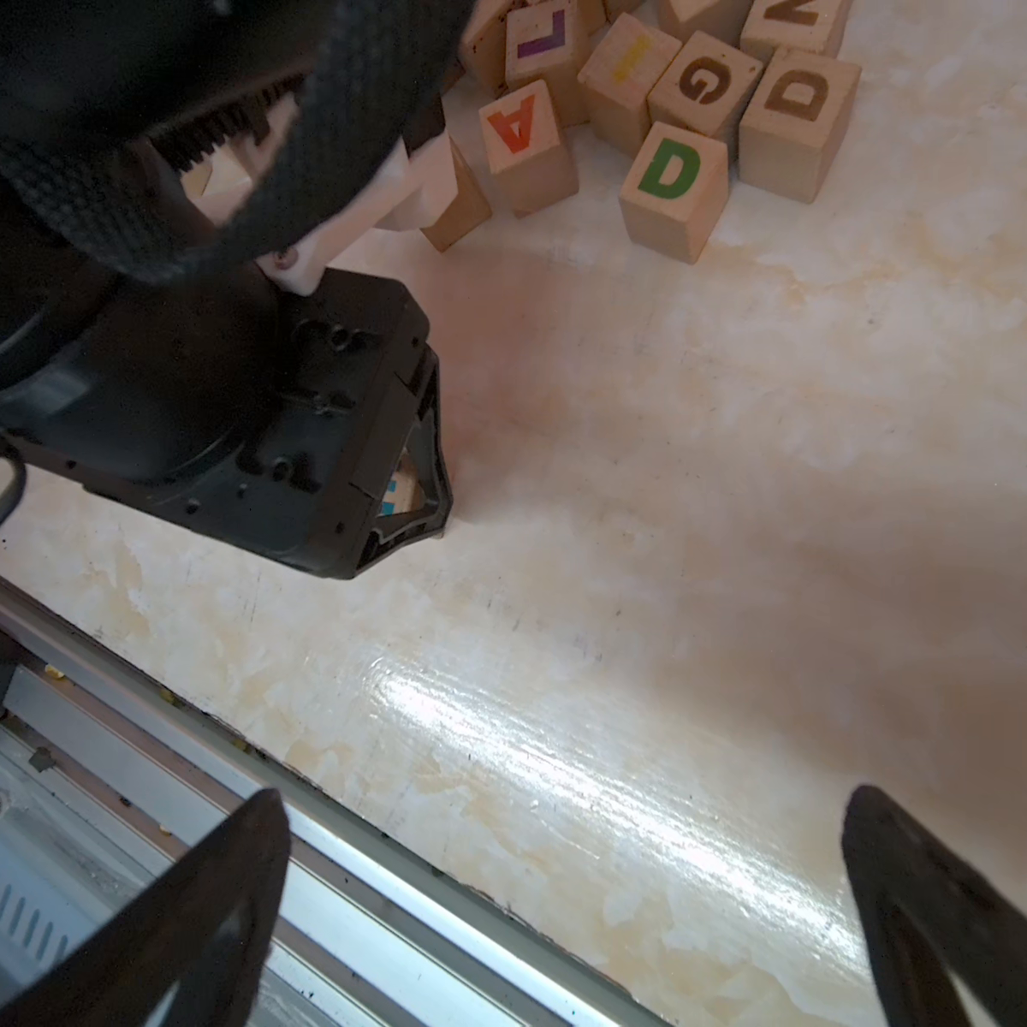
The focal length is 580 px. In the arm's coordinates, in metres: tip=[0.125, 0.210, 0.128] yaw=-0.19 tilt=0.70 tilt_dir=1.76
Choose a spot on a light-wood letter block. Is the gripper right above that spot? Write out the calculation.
Light-wood letter block: pixel (673, 198)
Where the gripper would land: (654, 716)
Offset right in the image ≈ 0.015 m
Offset up in the image ≈ 0.168 m
Image right, in the arm's axes = (cos(yaw), sin(yaw)) = (cos(-0.19), sin(-0.19)) = (0.982, -0.189)
Image up, in the arm's axes = (-sin(yaw), cos(yaw)) = (0.189, 0.982)
Move = offset right * image right + offset up * image up = 0.015 * (0.982, -0.189) + 0.168 * (0.189, 0.982) = (0.046, 0.162) m
Target = tip + move = (0.125, 0.210) + (0.046, 0.162) = (0.171, 0.372) m
Distance to move = sqrt(0.046^2 + 0.162^2) = 0.168 m
Lined up (within 0.02 m)? 0.168 >= 0.02, so no
